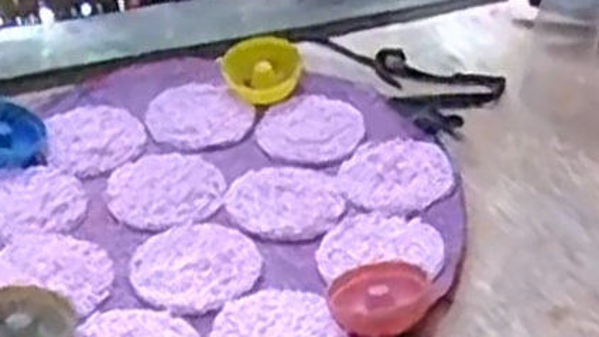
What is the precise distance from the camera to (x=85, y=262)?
0.67 m

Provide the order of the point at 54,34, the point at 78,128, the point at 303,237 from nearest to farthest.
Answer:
the point at 303,237, the point at 78,128, the point at 54,34

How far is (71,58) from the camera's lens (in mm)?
924

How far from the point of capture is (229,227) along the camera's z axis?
2.269ft

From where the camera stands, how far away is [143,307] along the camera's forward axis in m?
0.64

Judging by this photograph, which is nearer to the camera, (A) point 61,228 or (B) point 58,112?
(A) point 61,228

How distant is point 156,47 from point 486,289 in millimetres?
412

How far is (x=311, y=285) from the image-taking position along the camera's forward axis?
659mm

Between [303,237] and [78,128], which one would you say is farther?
[78,128]

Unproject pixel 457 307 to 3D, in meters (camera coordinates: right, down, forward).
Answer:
(0.098, 0.086, 0.653)

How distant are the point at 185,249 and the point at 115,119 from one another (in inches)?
6.18

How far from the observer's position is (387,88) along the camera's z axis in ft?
2.82

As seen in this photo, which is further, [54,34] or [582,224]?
[54,34]

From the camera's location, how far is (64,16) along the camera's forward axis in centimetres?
97.5

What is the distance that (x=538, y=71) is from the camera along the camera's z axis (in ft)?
2.89

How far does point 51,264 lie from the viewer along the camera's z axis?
0.65m

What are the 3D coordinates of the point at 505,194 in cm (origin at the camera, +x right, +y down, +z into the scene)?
(14.7, 1.9, 75.0)

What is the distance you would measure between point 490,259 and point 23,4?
0.50 metres

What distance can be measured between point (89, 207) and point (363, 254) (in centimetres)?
18.7

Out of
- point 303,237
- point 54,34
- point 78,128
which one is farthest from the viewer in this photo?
point 54,34

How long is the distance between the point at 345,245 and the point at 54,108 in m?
0.26

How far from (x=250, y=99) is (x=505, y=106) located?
20.6 centimetres

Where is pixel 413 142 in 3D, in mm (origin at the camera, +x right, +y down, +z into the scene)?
(82, -19, 758)
